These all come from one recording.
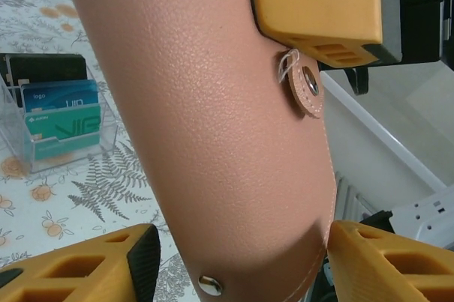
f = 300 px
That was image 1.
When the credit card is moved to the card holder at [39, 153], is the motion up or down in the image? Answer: down
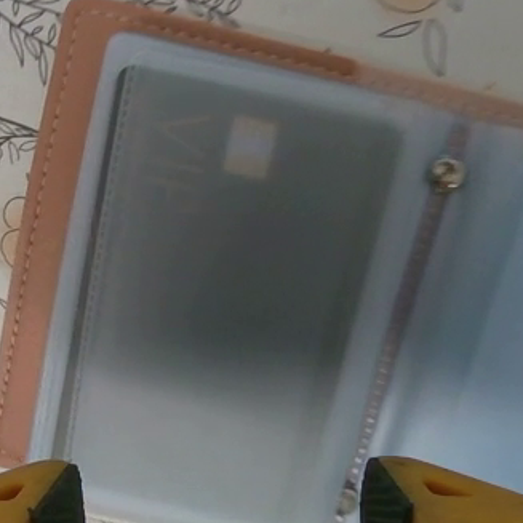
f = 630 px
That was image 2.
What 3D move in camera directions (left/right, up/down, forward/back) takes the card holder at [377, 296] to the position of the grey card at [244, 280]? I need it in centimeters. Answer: 2.8 cm left, 0.3 cm up and 0.4 cm back
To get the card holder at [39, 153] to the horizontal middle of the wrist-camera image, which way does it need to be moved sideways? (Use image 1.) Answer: right
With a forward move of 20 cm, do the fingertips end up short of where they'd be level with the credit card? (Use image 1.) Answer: yes
